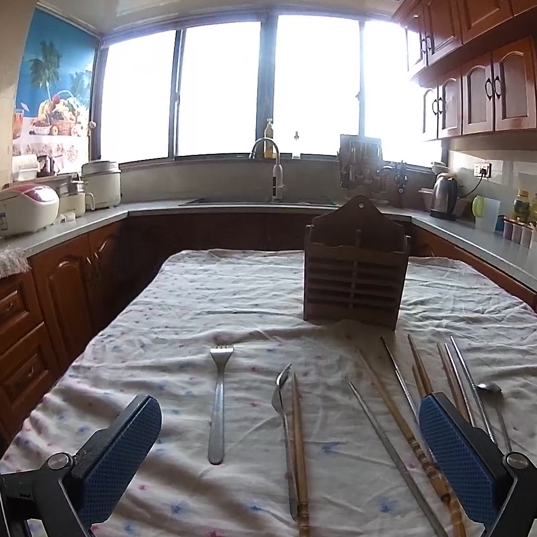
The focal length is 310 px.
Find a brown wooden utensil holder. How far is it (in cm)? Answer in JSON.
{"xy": [358, 253], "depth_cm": 41.4}
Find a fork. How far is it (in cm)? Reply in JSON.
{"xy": [220, 354], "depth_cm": 35.5}
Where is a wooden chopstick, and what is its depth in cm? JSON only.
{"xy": [304, 532], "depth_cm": 16.8}
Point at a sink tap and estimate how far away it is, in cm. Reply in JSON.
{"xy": [276, 168], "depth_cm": 170.3}
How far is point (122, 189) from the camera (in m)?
1.902
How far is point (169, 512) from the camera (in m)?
0.174
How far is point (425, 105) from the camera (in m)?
1.576
